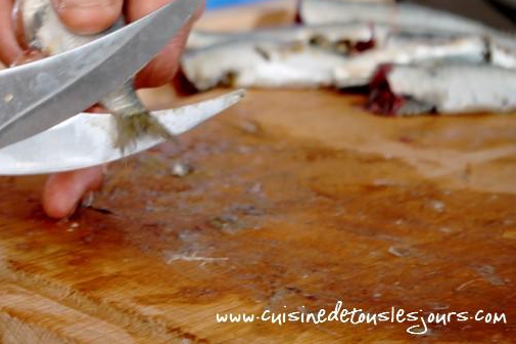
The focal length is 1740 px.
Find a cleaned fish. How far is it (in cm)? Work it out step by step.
Location: (319, 53)
Edge pixels: (181, 66), (487, 44)
Size in pixels = √((487 − 181)² + (66 − 44)²) = 307 px
Actual size ≈ 13.0 cm
Depth = focal length × actual size / size in pixels = 1740 × 13.0 / 307 = 73.7 cm
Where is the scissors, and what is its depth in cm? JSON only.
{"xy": [29, 106], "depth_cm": 49.9}
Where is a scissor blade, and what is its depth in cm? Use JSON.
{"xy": [85, 142], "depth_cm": 52.4}
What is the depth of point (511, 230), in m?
0.568
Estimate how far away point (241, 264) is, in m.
0.539
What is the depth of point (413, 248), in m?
0.553
